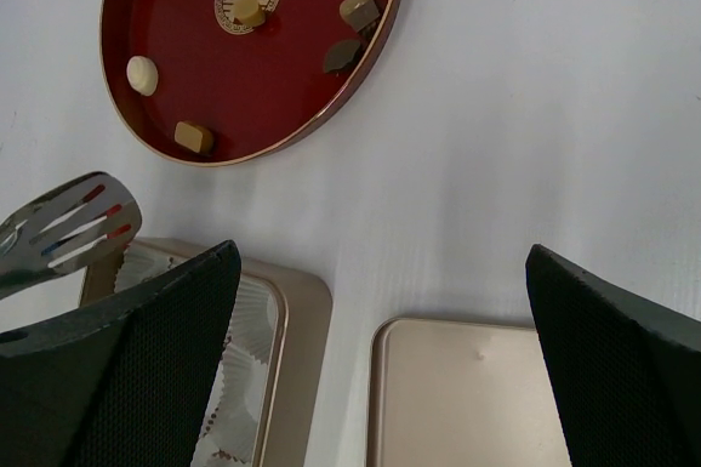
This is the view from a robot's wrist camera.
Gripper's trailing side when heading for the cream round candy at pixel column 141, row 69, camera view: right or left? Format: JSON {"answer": "right"}
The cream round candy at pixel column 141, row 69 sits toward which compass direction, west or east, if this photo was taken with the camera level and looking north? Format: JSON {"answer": "west"}
